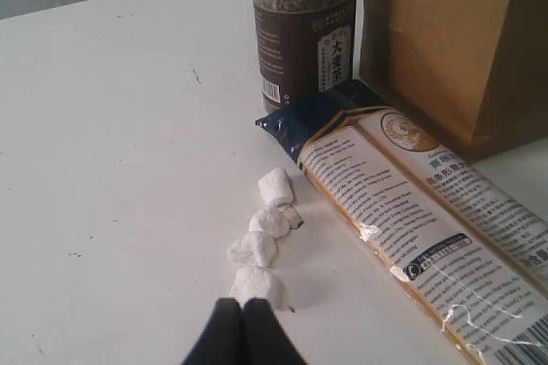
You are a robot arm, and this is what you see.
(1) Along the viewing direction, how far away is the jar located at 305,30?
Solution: 0.328 m.
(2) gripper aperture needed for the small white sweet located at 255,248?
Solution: 0.027 m.
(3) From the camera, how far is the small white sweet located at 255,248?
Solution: 0.287 m.
